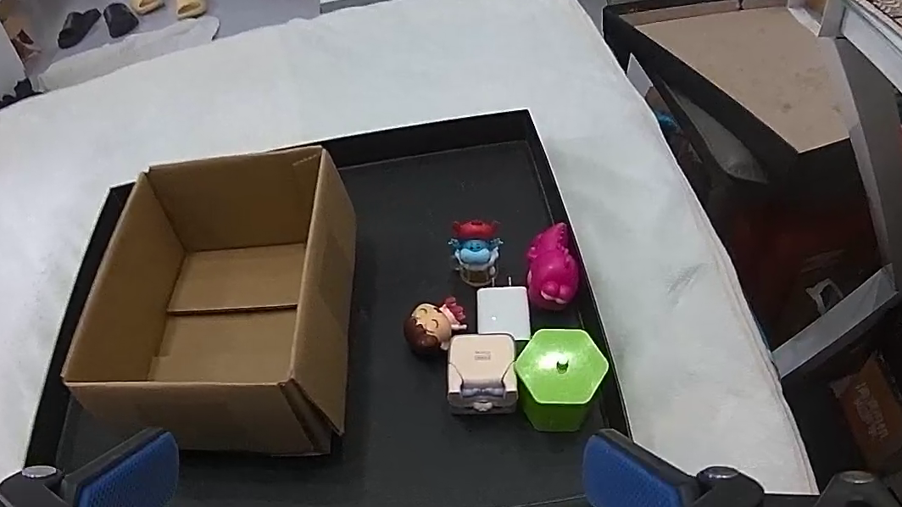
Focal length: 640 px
Based on the photo, is the pink dinosaur too wide to grip with fingers that open to 1.8 cm? Format: JSON
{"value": true}
Which 3D move takes the pink dinosaur at column 553, row 265 to the pale boxy toy at column 481, row 376, stated as camera left/right, up/down and forward/back distances? Give it in centimeters. Positive means left and up and forward. Format: JSON
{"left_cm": 6, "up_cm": -7, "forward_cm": -5}
